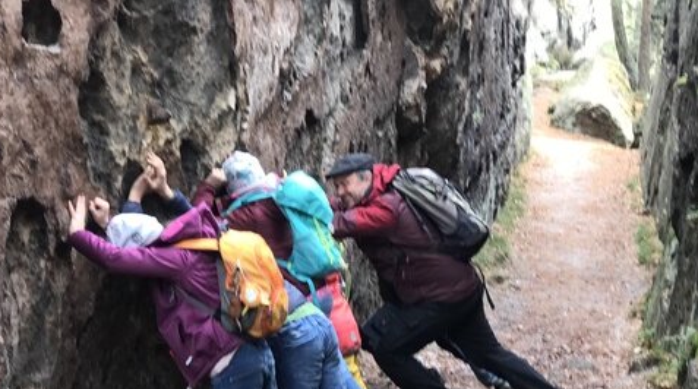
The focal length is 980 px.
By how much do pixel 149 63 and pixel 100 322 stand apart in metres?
1.86

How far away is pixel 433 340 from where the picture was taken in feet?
26.9

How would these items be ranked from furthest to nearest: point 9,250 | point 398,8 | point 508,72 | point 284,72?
point 508,72 → point 398,8 → point 284,72 → point 9,250

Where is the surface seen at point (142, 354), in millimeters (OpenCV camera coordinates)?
(-1499, 1166, 7236)

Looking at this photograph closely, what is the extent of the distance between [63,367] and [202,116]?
219 centimetres

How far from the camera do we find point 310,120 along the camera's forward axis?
10022 mm

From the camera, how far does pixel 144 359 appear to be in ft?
23.9

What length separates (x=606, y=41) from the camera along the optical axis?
45053 mm

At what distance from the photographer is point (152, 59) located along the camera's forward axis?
7096 millimetres

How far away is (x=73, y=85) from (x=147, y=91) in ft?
3.22

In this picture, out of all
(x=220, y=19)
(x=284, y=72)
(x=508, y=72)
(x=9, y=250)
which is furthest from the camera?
(x=508, y=72)

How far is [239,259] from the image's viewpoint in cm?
584

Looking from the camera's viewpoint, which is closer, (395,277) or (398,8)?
(395,277)

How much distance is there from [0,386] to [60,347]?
62 centimetres

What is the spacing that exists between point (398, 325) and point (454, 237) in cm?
86

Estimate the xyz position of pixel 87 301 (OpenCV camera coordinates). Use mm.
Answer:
(-1623, 667, 6184)

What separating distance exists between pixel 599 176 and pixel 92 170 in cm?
2020

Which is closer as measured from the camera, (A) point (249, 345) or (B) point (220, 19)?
(A) point (249, 345)

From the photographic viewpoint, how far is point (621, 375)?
9.93 metres

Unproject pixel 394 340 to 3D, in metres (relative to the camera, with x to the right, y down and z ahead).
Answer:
(0.37, 1.20, 8.10)

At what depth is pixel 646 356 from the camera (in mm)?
9955

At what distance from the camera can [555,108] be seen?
3252 cm
